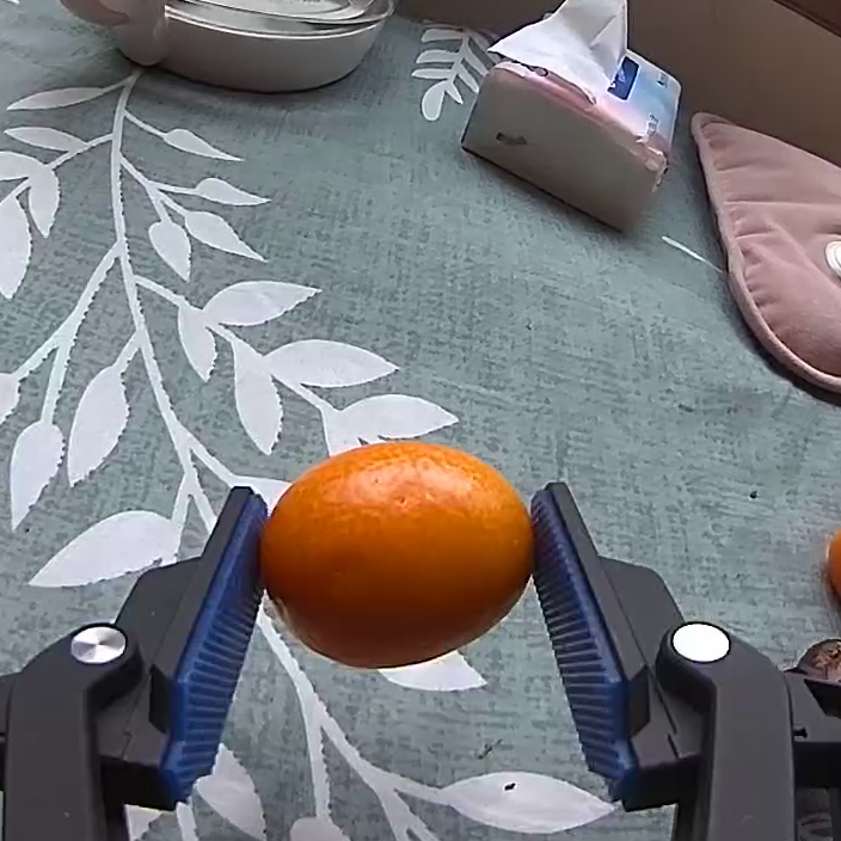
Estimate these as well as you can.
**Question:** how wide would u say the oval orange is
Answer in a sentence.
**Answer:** The span of the oval orange from edge to edge is 4.3 cm.

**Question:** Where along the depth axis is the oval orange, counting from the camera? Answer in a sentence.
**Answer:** The oval orange sits 10.3 cm from the camera.

